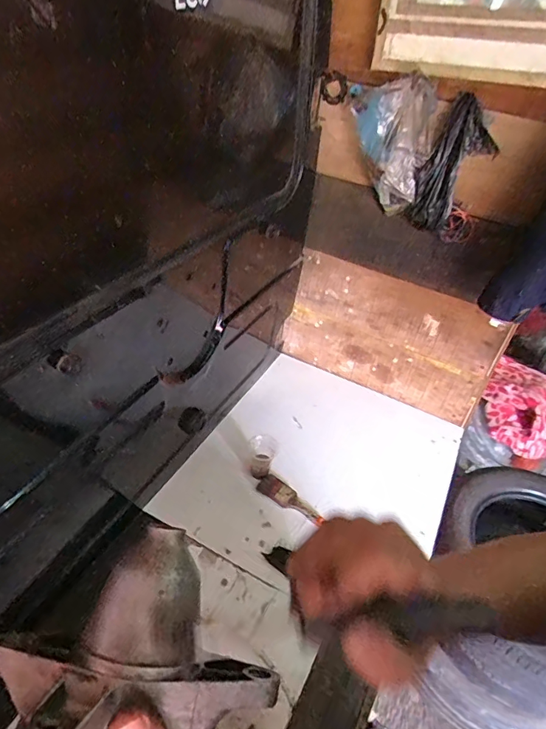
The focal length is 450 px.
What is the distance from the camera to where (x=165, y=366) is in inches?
33.22

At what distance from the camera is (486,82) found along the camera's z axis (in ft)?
2.75

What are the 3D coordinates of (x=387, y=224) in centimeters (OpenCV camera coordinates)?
(25.4, -31.1, 100.1)

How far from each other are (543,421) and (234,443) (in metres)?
1.34

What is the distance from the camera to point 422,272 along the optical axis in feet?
3.58

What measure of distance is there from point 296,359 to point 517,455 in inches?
43.92

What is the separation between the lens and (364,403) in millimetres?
1293

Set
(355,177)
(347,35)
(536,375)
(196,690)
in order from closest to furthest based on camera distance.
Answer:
(196,690) → (347,35) → (355,177) → (536,375)

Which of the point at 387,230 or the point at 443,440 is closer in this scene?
the point at 387,230

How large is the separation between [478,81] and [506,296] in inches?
15.69

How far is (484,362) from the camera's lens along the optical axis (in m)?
1.08

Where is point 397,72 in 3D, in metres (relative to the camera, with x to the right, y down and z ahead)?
(0.232, -0.543, 0.836)

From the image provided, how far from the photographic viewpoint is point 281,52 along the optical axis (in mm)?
868

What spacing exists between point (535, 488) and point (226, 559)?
0.93m

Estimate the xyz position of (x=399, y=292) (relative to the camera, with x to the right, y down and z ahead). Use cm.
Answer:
(30.4, -17.3, 108.3)

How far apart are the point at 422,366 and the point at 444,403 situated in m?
0.12

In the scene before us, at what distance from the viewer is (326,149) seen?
0.97 metres

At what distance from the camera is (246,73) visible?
3.090ft

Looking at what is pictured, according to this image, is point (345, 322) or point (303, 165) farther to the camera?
point (345, 322)

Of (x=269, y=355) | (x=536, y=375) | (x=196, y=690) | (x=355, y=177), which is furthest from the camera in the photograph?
(x=536, y=375)

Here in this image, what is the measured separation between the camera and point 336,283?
1.15m

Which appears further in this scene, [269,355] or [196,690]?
[269,355]

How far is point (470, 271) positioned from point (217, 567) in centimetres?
83.3
